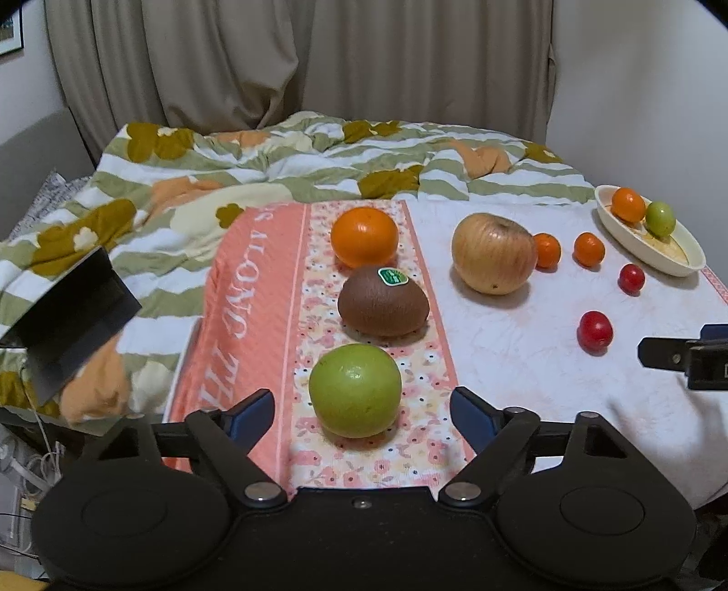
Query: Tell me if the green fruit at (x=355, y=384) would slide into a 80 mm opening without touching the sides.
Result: Yes
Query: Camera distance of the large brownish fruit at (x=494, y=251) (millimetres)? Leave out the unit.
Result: 235
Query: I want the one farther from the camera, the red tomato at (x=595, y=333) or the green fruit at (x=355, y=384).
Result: red tomato
